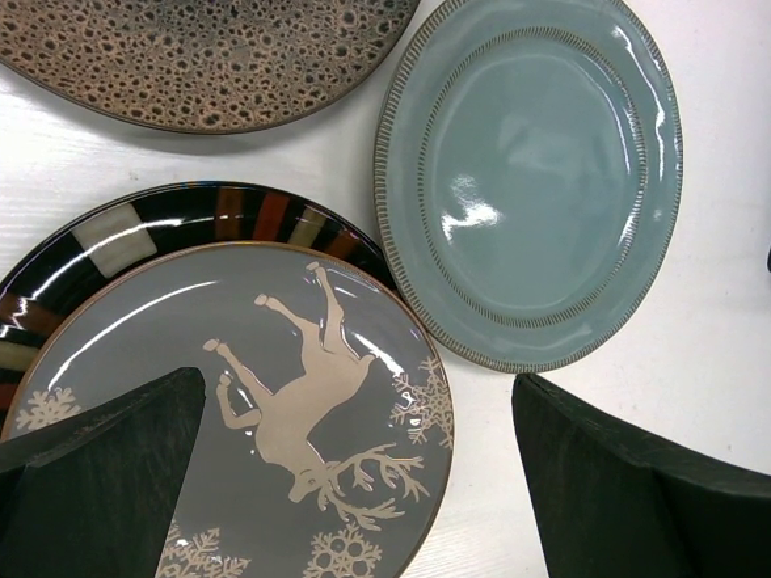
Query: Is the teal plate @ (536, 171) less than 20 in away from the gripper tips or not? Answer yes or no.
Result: yes
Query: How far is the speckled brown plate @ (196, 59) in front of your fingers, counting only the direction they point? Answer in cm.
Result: 15.3 cm
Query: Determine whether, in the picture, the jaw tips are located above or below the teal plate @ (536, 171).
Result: below
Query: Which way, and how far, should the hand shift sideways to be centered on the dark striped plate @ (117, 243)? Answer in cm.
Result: left: 10.4 cm
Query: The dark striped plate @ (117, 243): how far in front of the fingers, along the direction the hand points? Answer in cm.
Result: 8.2 cm
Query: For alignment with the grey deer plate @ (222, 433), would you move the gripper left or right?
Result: left
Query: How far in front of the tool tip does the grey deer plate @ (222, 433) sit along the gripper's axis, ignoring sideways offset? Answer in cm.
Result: 3.6 cm
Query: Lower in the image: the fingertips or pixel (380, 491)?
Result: pixel (380, 491)
